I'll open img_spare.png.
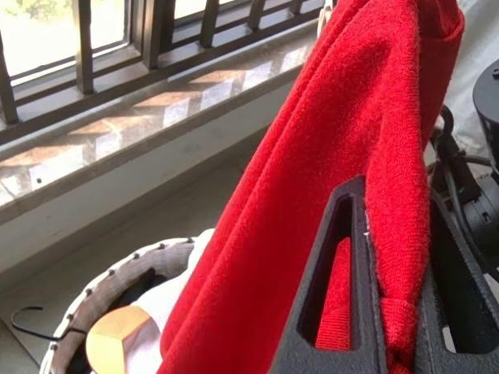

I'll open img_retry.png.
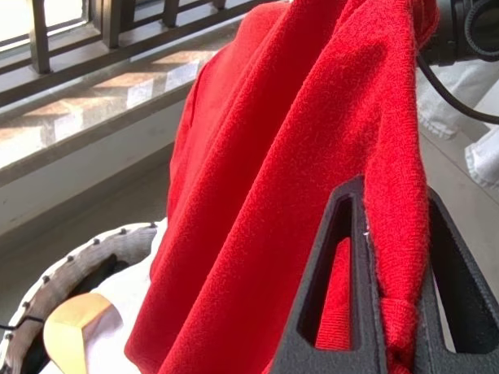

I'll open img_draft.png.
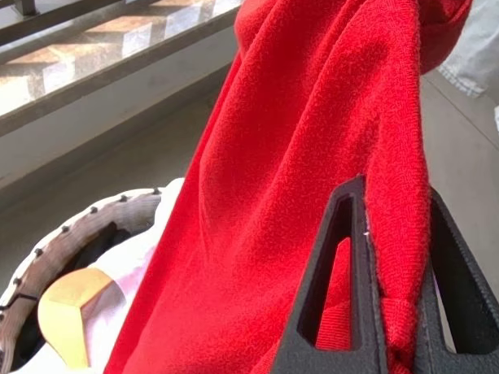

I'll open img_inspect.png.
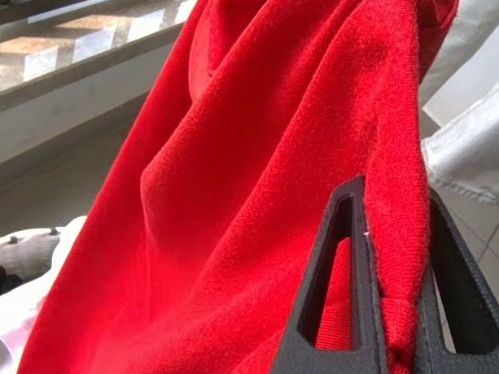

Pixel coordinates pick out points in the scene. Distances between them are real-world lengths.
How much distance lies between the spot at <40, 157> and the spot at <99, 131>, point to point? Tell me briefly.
roughly 13.9cm
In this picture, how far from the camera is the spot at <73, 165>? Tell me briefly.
Somewhere near 110.8cm.
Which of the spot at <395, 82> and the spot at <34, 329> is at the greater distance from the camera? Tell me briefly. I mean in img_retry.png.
Probably the spot at <34, 329>.
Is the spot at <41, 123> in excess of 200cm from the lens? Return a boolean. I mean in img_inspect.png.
false
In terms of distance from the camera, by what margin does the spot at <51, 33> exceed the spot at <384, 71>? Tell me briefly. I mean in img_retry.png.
85.4cm behind.
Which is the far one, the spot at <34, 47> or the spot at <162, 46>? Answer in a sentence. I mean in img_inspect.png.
The spot at <162, 46> lies farther out.
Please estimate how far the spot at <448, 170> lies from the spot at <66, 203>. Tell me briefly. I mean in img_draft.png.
roughly 91.0cm
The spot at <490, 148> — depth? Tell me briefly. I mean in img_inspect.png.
Roughly 75.2cm from the viewpoint.
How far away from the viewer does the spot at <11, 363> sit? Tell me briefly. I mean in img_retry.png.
Roughly 68.3cm.
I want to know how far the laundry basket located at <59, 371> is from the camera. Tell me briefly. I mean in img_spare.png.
Roughly 70.2cm from the viewpoint.
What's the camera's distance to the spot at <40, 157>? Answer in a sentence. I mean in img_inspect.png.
I'd estimate 104.8cm.
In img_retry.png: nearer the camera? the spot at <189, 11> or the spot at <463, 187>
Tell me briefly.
The spot at <189, 11>, it seems.
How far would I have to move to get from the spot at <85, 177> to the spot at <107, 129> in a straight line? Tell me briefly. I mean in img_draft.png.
About 11.2cm apart.
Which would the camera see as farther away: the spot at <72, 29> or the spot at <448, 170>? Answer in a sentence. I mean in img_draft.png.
The spot at <448, 170> is the more distant one.
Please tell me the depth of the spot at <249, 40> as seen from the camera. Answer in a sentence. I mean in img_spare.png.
It's about 116.0cm away.
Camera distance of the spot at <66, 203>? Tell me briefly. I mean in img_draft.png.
Looks like 105.4cm.
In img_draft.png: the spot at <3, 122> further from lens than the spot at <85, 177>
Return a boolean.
false
